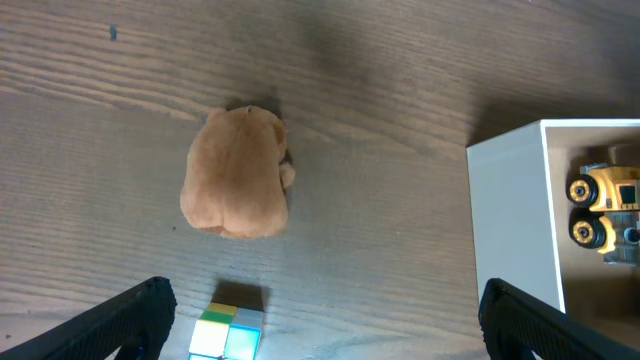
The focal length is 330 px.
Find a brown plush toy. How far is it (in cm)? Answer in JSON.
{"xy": [236, 180], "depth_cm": 23.1}
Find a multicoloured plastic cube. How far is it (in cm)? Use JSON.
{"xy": [227, 330], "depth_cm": 25.4}
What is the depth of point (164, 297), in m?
0.095
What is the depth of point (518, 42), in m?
0.370
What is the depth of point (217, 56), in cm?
32.3
